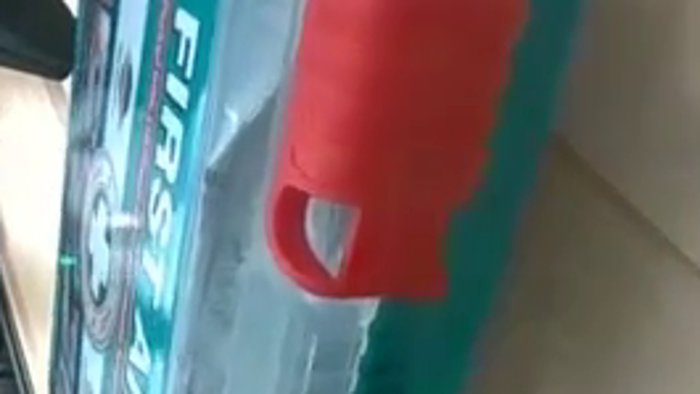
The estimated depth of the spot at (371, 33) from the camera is 0.082 m.
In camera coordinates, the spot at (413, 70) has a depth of 0.085 m.
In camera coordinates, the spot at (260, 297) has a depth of 0.109 m.
